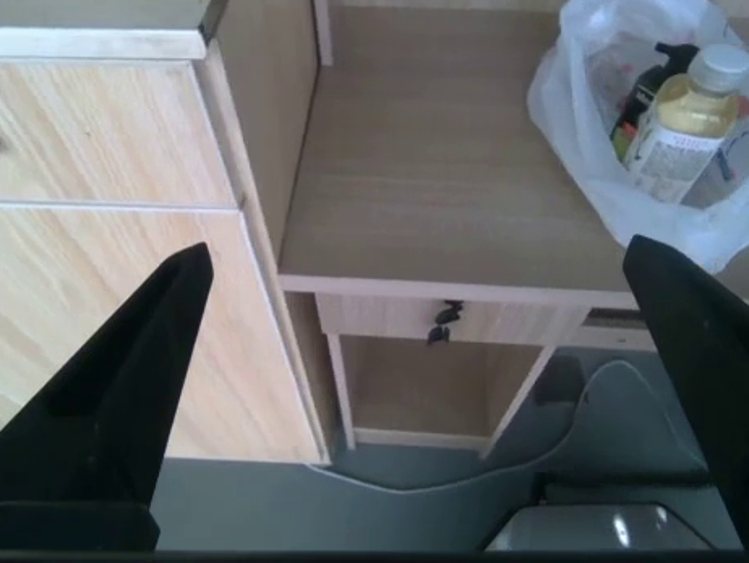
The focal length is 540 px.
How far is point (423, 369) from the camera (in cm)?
110.4
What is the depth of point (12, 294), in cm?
55.4
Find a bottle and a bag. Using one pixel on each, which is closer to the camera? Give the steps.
Bottle: at (688, 119), depth ~ 43.4 cm
Bag: at (628, 13), depth ~ 59.9 cm
Comparison: 43.4 < 59.9
Closer: bottle
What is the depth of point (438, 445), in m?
1.098
